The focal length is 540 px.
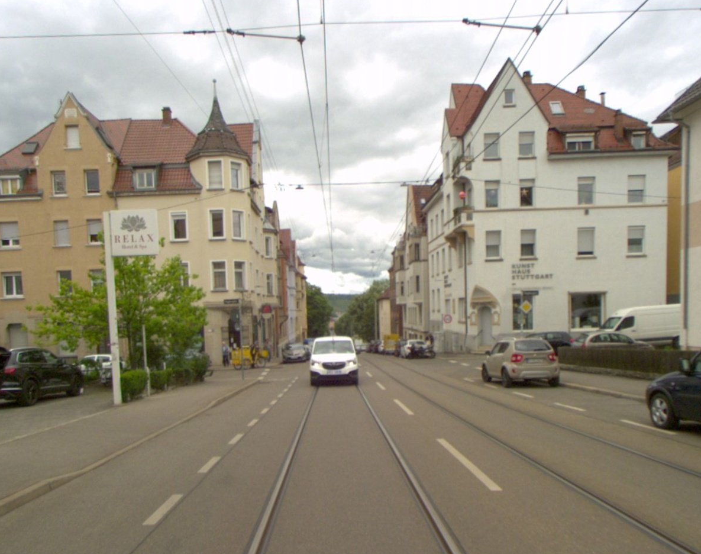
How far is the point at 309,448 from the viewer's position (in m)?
8.39

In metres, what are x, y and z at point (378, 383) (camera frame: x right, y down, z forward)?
(1.10, 4.32, 21.17)

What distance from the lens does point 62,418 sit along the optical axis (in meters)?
12.8

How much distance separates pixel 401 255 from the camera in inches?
2670

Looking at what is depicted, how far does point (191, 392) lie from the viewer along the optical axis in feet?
59.9

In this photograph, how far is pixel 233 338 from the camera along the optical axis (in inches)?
1653

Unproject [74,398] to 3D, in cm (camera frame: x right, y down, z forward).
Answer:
(-924, 404, 1727)

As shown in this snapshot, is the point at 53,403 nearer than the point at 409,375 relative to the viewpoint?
Yes

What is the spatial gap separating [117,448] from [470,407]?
838cm

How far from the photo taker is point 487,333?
3630 centimetres

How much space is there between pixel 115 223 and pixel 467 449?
10.9 m

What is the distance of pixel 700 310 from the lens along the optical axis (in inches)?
787

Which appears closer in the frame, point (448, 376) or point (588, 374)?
point (588, 374)

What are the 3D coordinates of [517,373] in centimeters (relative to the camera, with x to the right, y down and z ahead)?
(510, 300, 1649)

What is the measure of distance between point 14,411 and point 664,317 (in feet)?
105

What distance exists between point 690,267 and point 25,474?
864 inches

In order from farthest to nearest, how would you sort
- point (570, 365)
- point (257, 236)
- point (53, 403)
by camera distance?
point (257, 236), point (570, 365), point (53, 403)

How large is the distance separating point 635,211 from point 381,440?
32.1 metres

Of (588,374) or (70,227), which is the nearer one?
(588,374)

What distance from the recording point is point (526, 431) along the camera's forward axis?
970 centimetres

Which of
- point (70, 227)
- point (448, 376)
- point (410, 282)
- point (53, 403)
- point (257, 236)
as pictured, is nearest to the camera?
point (53, 403)

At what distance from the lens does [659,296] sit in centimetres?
3513

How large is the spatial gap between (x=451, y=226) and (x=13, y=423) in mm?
31632
